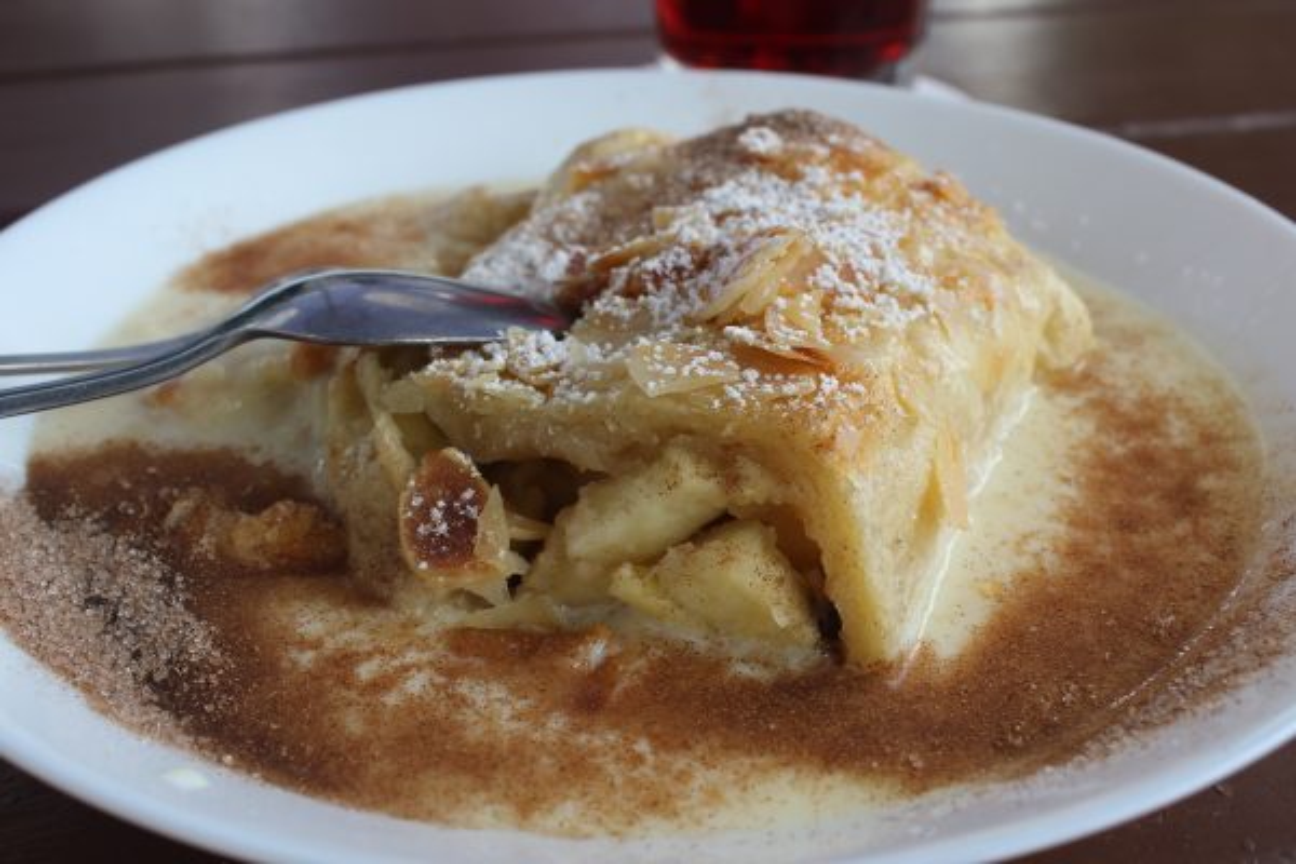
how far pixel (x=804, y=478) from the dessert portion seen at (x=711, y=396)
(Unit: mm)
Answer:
18 millimeters.
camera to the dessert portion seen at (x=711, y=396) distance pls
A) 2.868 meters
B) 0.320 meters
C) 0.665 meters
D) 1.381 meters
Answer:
B
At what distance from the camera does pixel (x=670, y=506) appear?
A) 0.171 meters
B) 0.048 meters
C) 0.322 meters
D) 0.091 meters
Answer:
C
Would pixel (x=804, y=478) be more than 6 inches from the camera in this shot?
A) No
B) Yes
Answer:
B
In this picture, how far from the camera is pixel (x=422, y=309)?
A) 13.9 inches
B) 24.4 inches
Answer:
A
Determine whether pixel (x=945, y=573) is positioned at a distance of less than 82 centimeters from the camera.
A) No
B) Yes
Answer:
B
